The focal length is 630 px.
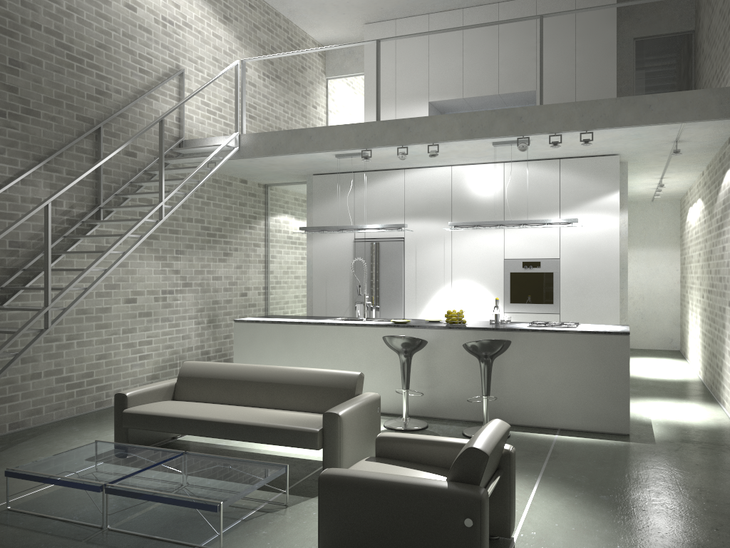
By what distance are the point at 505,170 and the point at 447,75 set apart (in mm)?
3232

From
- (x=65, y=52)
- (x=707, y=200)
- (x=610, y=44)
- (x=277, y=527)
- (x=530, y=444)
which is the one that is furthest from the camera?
(x=610, y=44)

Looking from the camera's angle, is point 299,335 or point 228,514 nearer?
point 228,514

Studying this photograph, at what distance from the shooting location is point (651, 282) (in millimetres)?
12804

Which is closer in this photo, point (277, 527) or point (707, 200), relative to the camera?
point (277, 527)

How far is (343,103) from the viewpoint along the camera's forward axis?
12416 mm

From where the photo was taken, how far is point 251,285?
393 inches

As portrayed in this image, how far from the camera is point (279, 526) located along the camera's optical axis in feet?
12.5

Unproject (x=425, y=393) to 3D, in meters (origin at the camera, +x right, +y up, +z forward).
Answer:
(0.64, -1.27, 6.70)

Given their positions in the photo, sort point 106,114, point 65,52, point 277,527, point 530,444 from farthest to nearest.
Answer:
point 106,114, point 65,52, point 530,444, point 277,527

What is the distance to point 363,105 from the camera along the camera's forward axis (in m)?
12.3

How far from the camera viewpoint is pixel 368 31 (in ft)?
37.0

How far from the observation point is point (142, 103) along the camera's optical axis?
774 centimetres

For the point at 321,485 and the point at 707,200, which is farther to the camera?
the point at 707,200

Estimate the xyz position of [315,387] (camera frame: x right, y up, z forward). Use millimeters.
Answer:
(-414, -951, 5286)

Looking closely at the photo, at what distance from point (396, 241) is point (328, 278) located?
1182mm

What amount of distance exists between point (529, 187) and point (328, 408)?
14.5 feet

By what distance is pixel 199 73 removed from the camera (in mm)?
8766

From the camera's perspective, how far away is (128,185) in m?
7.51

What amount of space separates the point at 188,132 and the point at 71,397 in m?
3.77

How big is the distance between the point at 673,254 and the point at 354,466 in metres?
11.1

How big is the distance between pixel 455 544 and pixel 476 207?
6.03 meters

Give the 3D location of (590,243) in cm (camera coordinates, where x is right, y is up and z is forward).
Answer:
(281, 38, 787)
